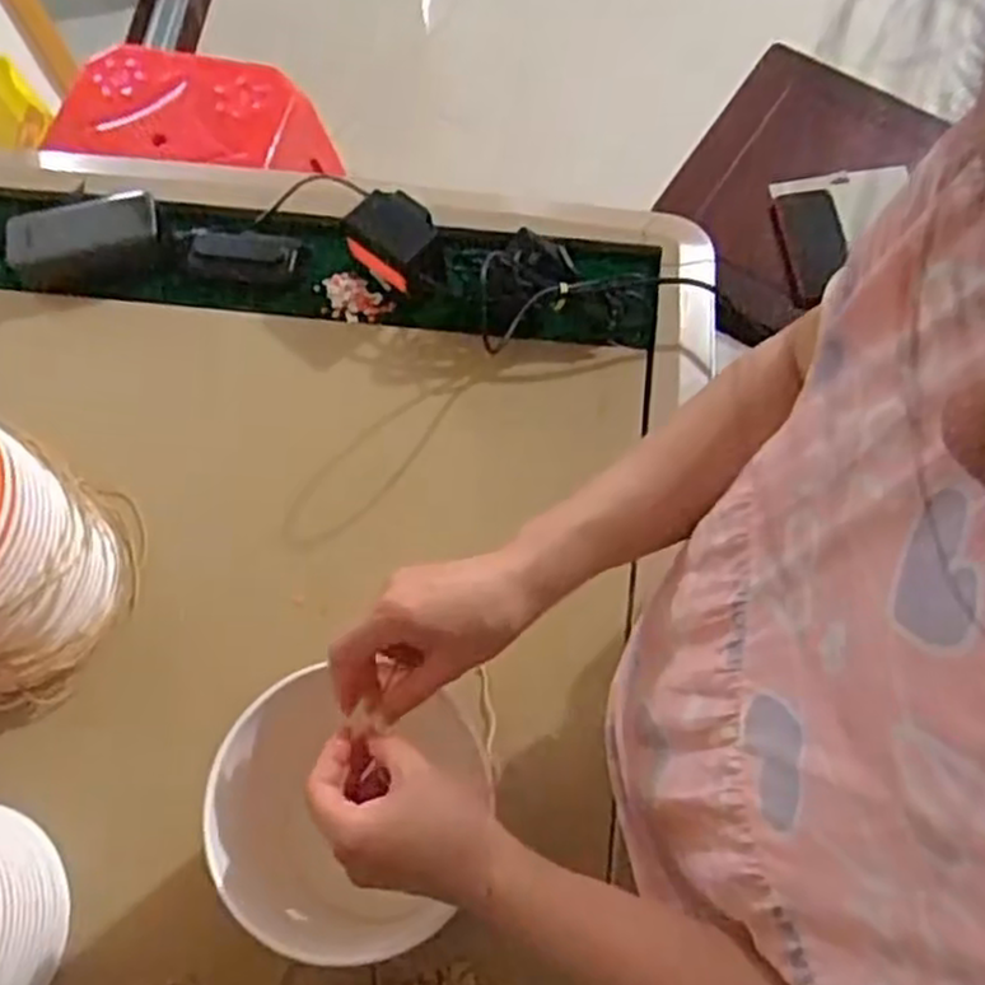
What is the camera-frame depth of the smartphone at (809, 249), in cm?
119.5
